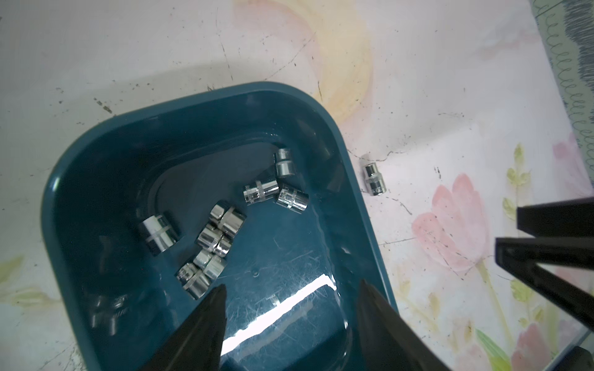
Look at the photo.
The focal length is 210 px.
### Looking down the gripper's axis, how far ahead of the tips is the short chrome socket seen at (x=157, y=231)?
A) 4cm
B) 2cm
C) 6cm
C

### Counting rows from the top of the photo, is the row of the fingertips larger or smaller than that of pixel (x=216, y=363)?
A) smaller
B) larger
A

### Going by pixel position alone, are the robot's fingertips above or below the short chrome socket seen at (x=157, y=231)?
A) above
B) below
B

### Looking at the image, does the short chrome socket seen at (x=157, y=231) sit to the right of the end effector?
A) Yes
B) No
B

